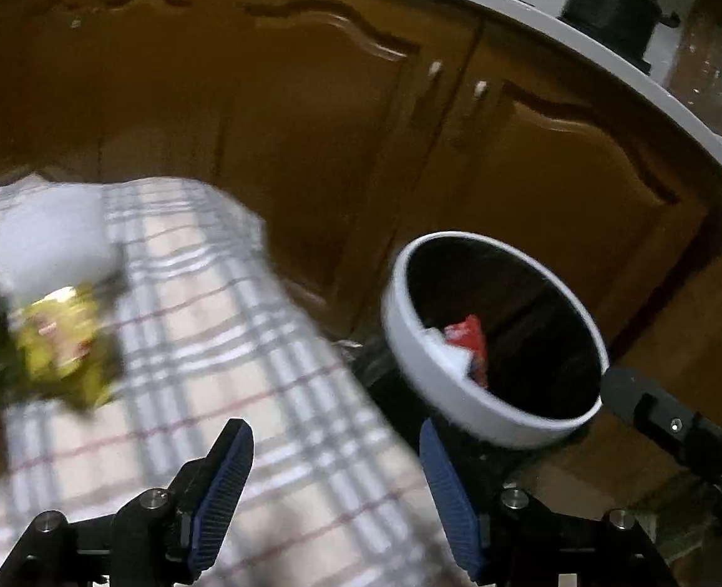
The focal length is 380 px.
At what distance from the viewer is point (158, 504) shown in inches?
2.60

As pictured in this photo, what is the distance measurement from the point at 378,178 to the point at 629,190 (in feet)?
1.36

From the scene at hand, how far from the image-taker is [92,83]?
2.338ft

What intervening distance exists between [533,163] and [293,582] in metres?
0.58

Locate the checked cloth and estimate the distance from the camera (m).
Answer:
(239, 355), 0.206 m

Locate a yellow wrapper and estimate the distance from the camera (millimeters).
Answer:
(65,347), 140 millimeters

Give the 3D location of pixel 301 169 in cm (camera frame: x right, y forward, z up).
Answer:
(-10.6, 67.2, 22.6)

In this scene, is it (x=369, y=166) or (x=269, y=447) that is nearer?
(x=269, y=447)

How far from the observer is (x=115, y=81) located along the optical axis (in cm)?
69.2

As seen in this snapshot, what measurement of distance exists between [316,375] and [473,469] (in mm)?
128

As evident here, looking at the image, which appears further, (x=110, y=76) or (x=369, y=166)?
(x=110, y=76)

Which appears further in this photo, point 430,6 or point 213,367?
point 430,6

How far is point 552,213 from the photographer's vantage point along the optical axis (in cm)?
54.8

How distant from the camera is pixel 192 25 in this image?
22.33 inches

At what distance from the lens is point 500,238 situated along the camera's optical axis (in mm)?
605

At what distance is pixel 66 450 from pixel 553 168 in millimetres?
632

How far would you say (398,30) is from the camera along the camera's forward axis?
481mm

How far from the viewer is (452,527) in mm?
81

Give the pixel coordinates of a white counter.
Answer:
(721, 152)

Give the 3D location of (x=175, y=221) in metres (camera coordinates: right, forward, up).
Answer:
(-0.142, 0.271, 0.058)
